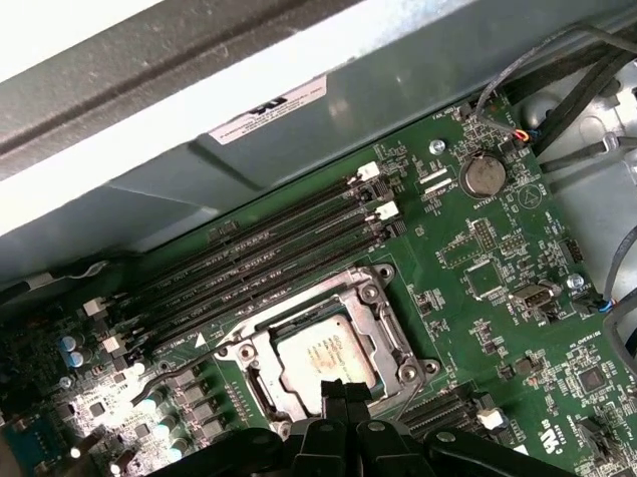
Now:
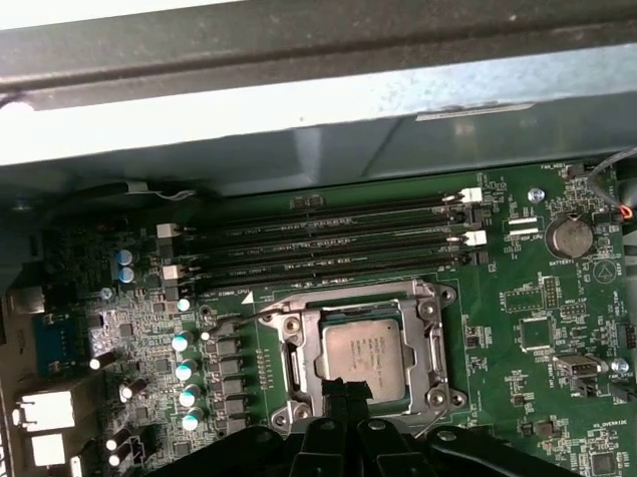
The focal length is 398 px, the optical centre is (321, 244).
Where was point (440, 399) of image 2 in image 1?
[412, 373]
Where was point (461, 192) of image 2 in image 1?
[359, 172]
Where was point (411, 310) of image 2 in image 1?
[353, 299]
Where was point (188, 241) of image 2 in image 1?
[123, 306]
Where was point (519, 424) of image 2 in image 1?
[498, 370]
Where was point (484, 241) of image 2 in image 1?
[395, 210]
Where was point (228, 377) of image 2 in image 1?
[206, 420]
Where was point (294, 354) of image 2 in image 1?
[259, 378]
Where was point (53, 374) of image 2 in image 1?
[42, 474]
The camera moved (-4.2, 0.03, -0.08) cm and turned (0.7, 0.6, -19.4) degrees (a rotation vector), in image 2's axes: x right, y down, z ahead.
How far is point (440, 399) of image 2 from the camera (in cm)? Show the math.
Same point in image 1: (412, 373)
Lens distortion: small
Without the rotation = (412, 373) rotated by (-0.7, -0.6, 19.4) degrees = (359, 400)
Parallax in x = 359 - 440 = -81 px
Pixels from centre = 359 - 321 = 38 px
Depth = (focal length * move right - pixels from centre * move ahead) / parallax = (398 * (-4.2) - 38 * (-0.08)) / (-81) = (-1671.6 - (-3.04)) / (-81) = -1668.56 / (-81) = 20.6 cm
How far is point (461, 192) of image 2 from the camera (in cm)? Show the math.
Same point in image 1: (359, 172)
Lens distortion: small
Without the rotation = (359, 172) rotated by (-0.7, -0.6, 19.4) degrees = (376, 193)
Parallax in x = 376 - 461 = -85 px
Pixels from centre = 376 - 321 = 55 px
Depth = (focal length * move right - pixels from centre * move ahead) / parallax = (398 * (-4.2) - 55 * (-0.08)) / (-85) = (-1671.6 - (-4.4)) / (-85) = -1667.2 / (-85) = 19.6 cm
